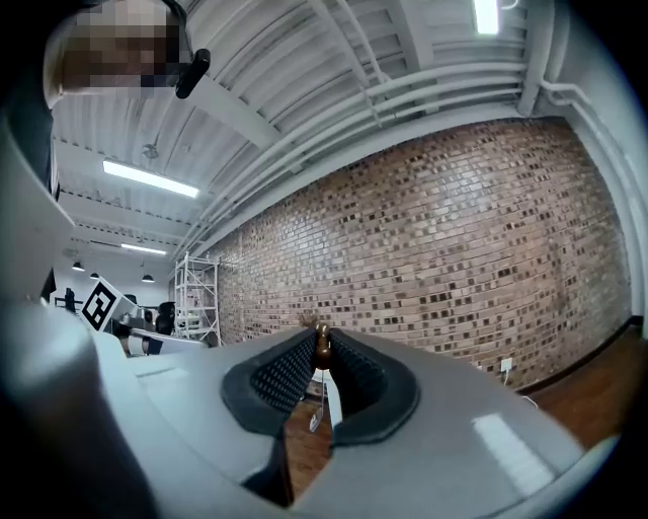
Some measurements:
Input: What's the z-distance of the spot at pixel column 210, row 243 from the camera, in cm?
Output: 310.7 centimetres
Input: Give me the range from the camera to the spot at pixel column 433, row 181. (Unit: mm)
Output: 1008 millimetres
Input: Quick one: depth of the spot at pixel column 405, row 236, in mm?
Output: 1084 millimetres
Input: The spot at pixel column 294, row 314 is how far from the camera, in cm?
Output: 152.2 centimetres
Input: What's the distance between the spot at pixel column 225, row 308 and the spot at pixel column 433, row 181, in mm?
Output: 3302 millimetres
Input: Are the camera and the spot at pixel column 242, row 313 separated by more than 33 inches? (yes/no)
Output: yes
